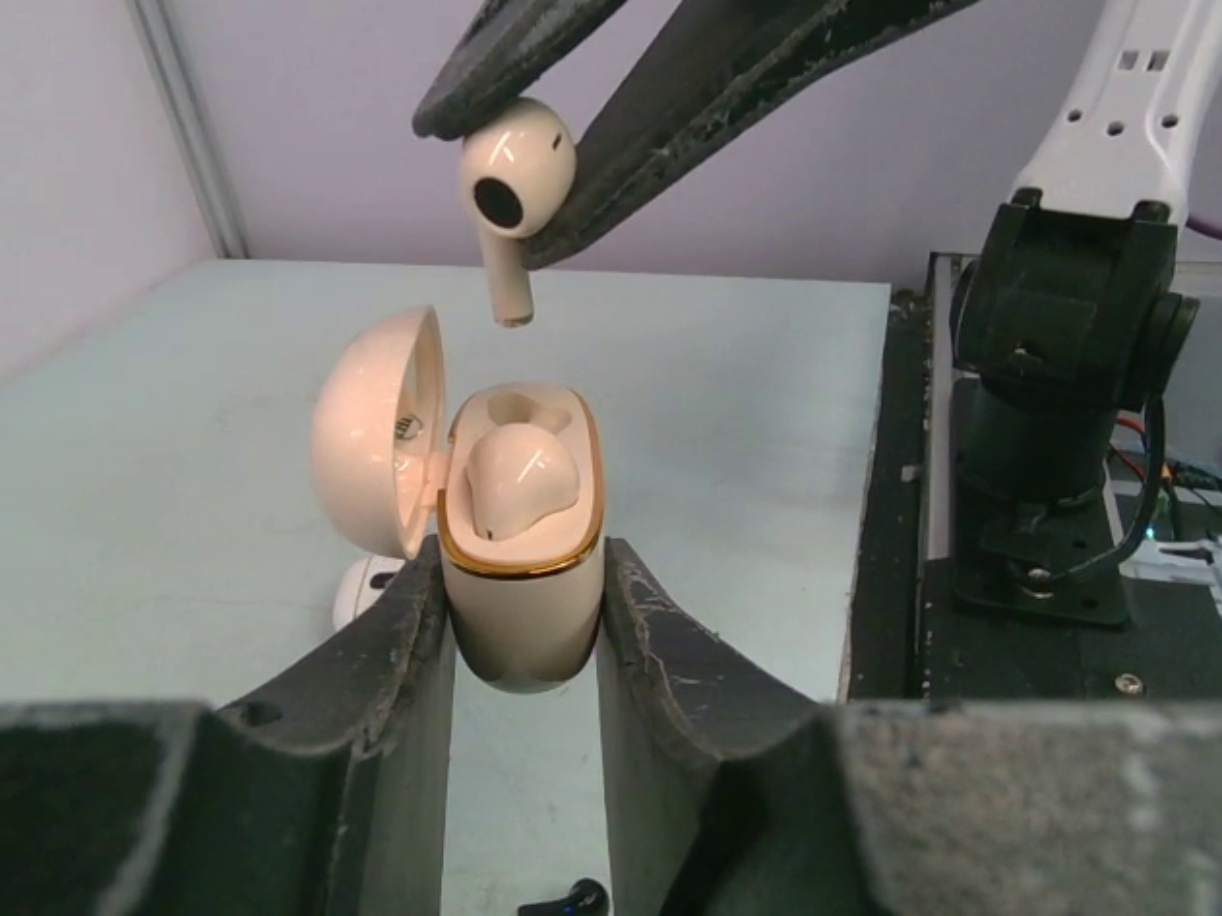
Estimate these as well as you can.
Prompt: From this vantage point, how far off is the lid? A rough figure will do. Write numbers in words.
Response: ten centimetres

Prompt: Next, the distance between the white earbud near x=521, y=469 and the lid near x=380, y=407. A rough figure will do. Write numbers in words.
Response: two centimetres

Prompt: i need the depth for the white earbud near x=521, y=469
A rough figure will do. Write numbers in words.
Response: eleven centimetres

